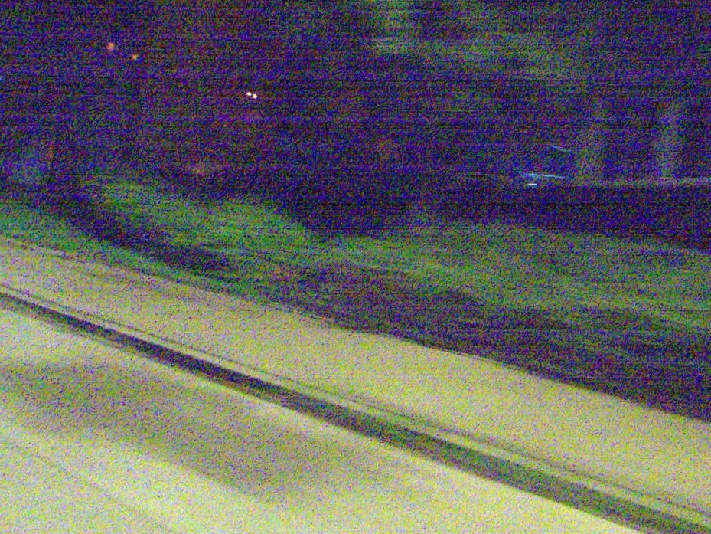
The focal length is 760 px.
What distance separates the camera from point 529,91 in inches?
365

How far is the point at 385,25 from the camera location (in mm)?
8983

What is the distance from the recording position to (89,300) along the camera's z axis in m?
8.72

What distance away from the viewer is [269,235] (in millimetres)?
11047

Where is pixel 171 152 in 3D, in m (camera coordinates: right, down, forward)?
(-3.85, -2.37, 16.55)

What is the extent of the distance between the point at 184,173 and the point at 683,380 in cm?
1106

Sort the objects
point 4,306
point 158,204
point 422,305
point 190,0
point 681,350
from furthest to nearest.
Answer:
point 190,0, point 158,204, point 422,305, point 4,306, point 681,350

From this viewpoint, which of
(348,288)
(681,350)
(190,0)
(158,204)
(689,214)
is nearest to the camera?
(681,350)

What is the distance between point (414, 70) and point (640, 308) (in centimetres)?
575

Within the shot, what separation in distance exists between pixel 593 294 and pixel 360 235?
4501 mm

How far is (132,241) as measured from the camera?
1323cm

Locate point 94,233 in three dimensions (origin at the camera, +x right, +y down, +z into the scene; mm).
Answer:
(-4438, -586, 13753)

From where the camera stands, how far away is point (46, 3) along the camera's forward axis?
60.5ft

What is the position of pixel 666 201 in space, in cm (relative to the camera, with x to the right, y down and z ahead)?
(850, -168, 1971)

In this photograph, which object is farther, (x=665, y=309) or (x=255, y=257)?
(x=255, y=257)

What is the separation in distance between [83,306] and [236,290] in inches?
86.3

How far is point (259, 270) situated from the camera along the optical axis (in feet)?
34.5

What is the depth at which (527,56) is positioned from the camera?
8738mm

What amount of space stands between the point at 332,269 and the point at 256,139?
7.43m

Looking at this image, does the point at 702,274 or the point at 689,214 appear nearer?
the point at 702,274

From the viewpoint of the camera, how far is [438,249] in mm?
10976

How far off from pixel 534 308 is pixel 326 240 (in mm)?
4333

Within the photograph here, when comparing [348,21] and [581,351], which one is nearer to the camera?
[581,351]
